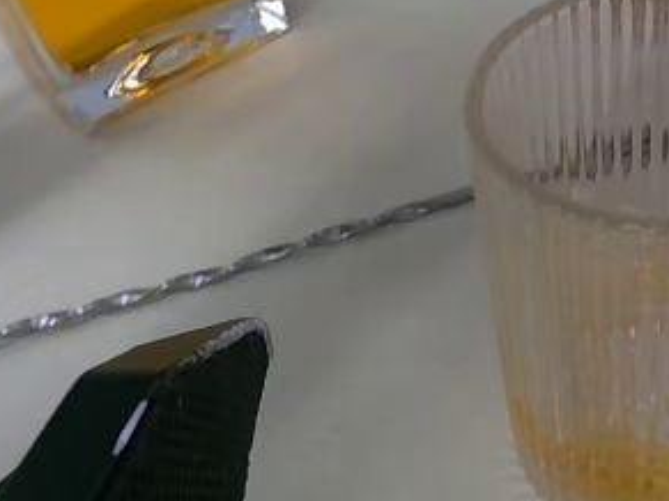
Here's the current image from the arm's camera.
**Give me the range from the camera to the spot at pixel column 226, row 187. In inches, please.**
11.6 in

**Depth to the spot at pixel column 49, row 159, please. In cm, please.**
32.6 cm

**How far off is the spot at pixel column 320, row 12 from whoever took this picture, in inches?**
14.3 in

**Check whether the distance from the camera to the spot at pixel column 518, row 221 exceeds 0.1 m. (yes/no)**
yes

